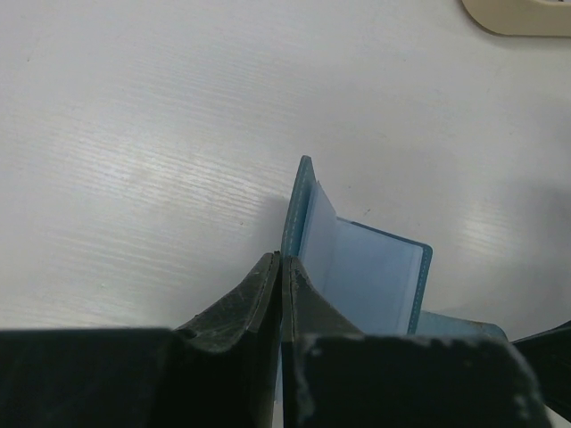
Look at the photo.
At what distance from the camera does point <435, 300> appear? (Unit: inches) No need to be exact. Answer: 10 in
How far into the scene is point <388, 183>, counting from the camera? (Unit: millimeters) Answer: 250 mm
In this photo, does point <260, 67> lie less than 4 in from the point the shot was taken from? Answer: No
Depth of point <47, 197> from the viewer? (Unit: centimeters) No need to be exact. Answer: 21 cm
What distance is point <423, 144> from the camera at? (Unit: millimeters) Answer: 256 mm
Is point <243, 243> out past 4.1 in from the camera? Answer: Yes
